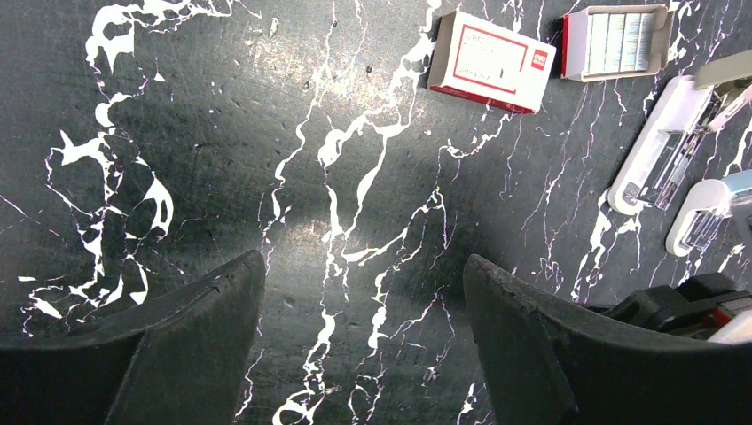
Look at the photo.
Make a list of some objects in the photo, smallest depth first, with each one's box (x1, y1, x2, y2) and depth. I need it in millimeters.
red and white box: [427, 11, 556, 113], 202 mm
red and white box: [561, 4, 674, 82], 216 mm
open box of staples: [561, 5, 674, 82], 238 mm
white stapler: [607, 50, 752, 215], 257 mm

